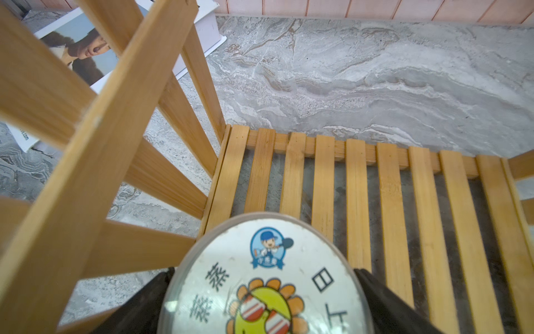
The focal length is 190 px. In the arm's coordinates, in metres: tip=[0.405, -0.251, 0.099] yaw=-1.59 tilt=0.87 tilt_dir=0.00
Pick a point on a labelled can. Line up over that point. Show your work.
Labelled can: pixel (288, 295)
Going straight down, the gripper lands at: (262, 276)
Error right in the image ≈ 0.010 m
Error up in the image ≈ -0.003 m
Image right, in the arm's axes = (cos(yaw), sin(yaw)) = (cos(-1.59), sin(-1.59)) = (-0.019, -1.000)
Image up, in the arm's axes = (-sin(yaw), cos(yaw)) = (1.000, -0.019)
Move = error right × image right + error up × image up = 0.010 × (-0.019, -1.000) + (-0.003) × (1.000, -0.019) = (-0.003, -0.010) m
New position = tip + move = (0.405, -0.251) + (-0.003, -0.010) = (0.402, -0.261) m
Distance to move = √((-0.003)² + (-0.010)²) = 0.010 m
Lined up to begin with (within 0.02 m)? 0.010 < 0.02, so yes
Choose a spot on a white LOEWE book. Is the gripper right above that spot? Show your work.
White LOEWE book: pixel (71, 37)
Going straight down, the gripper lands at: (262, 276)
Error right in the image ≈ -0.247 m
Error up in the image ≈ 0.251 m
Image right, in the arm's axes = (cos(yaw), sin(yaw)) = (cos(-1.59), sin(-1.59)) = (-0.019, -1.000)
Image up, in the arm's axes = (-sin(yaw), cos(yaw)) = (1.000, -0.019)
Move = error right × image right + error up × image up = -0.247 × (-0.019, -1.000) + 0.251 × (1.000, -0.019) = (0.256, 0.242) m
New position = tip + move = (0.405, -0.251) + (0.256, 0.242) = (0.661, -0.009) m
Distance to move = √(0.256² + 0.242²) = 0.352 m
Lined up (within 0.02 m)? 0.352 ≥ 0.02, so no
